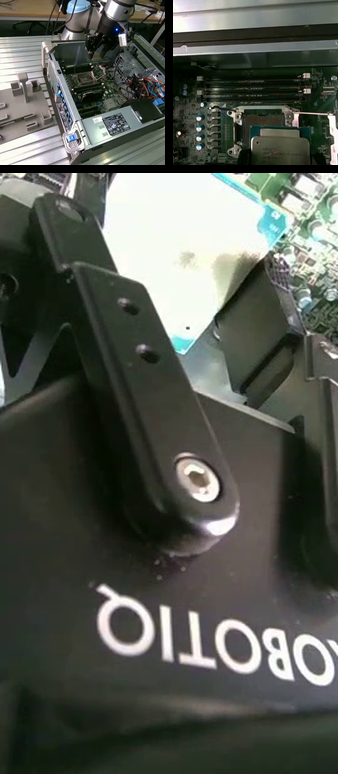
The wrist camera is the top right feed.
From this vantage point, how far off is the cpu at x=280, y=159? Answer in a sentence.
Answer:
That's 143 mm.
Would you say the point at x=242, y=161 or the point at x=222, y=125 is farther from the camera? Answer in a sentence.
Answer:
That's the point at x=222, y=125.
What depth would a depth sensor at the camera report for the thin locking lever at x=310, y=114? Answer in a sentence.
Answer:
The depth is 291 mm.
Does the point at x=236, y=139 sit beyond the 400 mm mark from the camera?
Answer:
no
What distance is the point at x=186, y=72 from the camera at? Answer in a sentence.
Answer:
Its depth is about 306 mm.
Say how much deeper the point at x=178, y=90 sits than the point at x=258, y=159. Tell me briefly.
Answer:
by 160 mm
